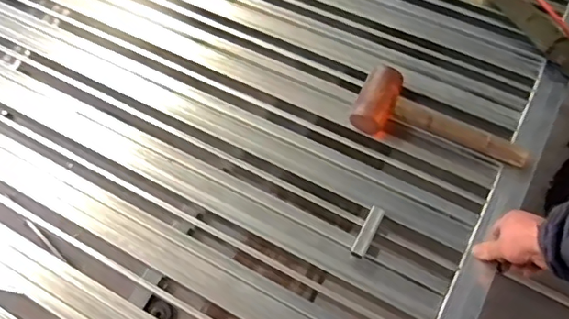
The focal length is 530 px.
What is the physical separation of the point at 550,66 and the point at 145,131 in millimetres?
742

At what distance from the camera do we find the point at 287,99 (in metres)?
0.968

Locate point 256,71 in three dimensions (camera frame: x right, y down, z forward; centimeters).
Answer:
(-5.3, -16.8, 100.3)

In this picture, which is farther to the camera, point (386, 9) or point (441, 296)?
point (386, 9)

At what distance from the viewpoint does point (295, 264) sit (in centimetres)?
85.1

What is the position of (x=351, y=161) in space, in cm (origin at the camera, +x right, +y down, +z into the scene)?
(11.4, 0.4, 89.0)

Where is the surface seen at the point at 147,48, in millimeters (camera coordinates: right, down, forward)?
(-270, -220, 1039)

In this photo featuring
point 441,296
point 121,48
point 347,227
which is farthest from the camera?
point 121,48

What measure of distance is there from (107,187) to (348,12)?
1.876 feet

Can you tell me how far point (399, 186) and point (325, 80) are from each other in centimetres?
25.1

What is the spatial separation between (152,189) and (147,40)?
0.331 meters

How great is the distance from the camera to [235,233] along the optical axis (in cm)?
88.4

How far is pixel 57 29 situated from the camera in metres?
1.094

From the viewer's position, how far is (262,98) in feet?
3.184

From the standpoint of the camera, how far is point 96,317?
791mm

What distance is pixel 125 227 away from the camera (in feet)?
2.818

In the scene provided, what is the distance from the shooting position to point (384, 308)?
0.811m

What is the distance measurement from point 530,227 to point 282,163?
39.7 cm

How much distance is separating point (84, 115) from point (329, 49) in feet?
1.554

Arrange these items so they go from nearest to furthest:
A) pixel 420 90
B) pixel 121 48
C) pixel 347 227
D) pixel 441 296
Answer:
pixel 441 296 → pixel 347 227 → pixel 420 90 → pixel 121 48

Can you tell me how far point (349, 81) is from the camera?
0.974 m

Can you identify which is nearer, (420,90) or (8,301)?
(8,301)
